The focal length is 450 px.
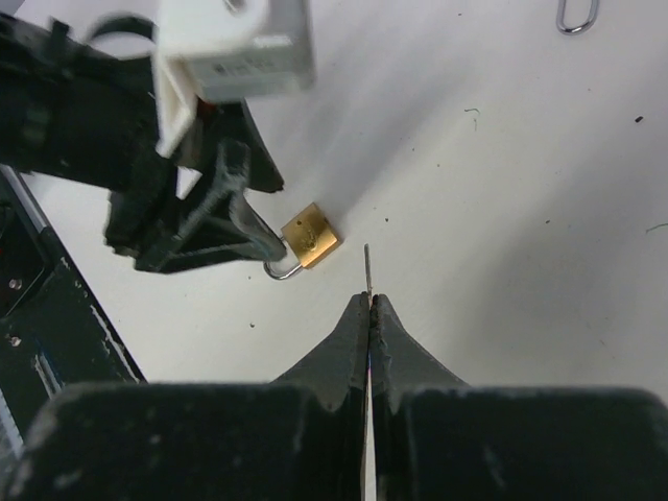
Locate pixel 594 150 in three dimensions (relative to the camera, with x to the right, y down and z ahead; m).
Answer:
(0.155, -0.060, 0.255)

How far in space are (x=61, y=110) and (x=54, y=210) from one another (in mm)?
333

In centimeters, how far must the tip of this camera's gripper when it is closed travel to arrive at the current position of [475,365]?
13.6

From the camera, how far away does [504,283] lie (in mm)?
259

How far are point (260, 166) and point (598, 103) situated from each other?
21.1cm

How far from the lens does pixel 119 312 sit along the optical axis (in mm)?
392

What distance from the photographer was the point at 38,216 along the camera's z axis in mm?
476

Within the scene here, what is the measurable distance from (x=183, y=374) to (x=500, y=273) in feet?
0.789

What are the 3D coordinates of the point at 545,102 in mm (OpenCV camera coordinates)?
(135, -94, 276)

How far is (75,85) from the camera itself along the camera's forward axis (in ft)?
0.613

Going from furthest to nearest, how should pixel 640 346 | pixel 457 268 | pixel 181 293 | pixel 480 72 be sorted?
pixel 181 293 → pixel 480 72 → pixel 457 268 → pixel 640 346

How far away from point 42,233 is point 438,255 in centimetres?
39.5

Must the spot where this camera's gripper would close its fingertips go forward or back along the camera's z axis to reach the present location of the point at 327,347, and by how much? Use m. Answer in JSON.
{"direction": "back", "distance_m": 0.050}

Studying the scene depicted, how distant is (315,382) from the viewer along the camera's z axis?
3.10 inches

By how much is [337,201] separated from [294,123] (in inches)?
3.25

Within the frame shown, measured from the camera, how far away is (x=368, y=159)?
32.3 cm

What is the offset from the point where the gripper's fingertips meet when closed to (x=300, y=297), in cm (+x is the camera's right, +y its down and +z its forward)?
(-3.5, 1.6, 16.9)

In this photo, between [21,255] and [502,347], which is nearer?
[502,347]

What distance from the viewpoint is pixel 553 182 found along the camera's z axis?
0.857 ft

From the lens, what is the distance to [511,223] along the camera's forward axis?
0.266 metres

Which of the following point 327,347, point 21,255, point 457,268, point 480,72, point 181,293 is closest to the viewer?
point 327,347

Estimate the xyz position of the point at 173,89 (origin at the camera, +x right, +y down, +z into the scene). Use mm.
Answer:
(-56, -57, 165)

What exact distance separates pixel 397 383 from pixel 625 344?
20.7 centimetres

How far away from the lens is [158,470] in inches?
1.25

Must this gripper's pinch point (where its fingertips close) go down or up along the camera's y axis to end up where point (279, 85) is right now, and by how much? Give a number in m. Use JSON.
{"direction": "up", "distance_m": 0.076}

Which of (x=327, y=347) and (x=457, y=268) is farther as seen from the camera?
(x=457, y=268)

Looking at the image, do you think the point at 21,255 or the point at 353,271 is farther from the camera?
the point at 21,255
